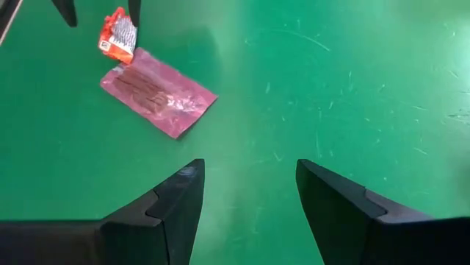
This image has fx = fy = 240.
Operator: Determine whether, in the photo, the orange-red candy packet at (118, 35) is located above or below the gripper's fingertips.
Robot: The orange-red candy packet at (118, 35) appears above the gripper's fingertips in the photo.
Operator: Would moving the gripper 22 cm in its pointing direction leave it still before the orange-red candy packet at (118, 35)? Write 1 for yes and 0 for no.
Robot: 0
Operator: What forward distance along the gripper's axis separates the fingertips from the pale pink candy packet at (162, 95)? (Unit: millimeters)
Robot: That'd be 135 mm.
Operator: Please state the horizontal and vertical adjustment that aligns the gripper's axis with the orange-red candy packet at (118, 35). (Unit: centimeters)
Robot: Move the gripper 13.1 cm left and 6.3 cm up.
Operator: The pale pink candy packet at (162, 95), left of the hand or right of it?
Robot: Left, that's it.
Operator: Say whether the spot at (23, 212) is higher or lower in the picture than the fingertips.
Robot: In the picture, the spot at (23, 212) appears lower than the fingertips.
